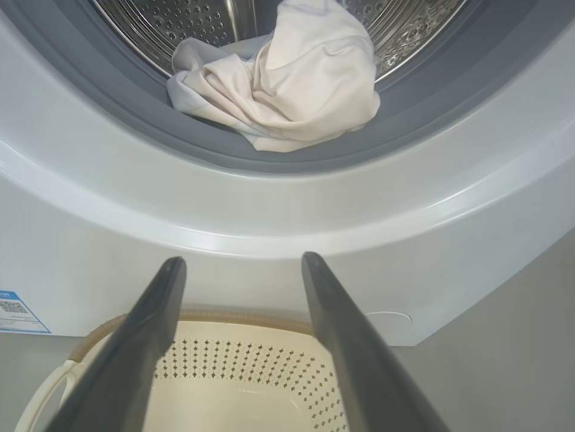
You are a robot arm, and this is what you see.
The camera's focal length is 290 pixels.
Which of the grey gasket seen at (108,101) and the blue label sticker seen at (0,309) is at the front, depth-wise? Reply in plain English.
Looking at the grey gasket seen at (108,101) and the blue label sticker seen at (0,309), the camera sits closer to the grey gasket.
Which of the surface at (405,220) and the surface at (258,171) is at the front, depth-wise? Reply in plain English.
Looking at the surface at (405,220) and the surface at (258,171), the camera sits closer to the surface at (258,171).
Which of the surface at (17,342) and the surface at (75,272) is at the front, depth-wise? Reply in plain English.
Looking at the surface at (17,342) and the surface at (75,272), the camera sits closer to the surface at (75,272).
